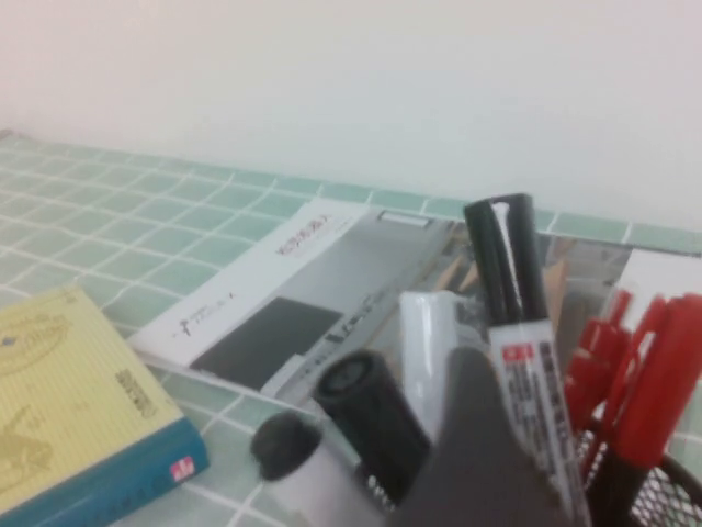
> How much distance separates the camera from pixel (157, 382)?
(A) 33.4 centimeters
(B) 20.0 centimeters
(A) 33.4 centimeters
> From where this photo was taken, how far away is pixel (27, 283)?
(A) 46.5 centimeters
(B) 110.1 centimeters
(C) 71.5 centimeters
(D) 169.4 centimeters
(A) 46.5 centimeters
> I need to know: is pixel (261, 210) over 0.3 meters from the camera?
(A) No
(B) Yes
(B) Yes
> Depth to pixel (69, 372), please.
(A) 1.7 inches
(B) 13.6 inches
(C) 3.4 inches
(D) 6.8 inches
(B) 13.6 inches
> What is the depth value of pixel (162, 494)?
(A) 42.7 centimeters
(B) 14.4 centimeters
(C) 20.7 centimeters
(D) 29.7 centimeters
(D) 29.7 centimeters
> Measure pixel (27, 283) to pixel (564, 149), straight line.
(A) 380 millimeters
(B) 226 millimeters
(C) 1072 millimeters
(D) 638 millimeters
(A) 380 millimeters
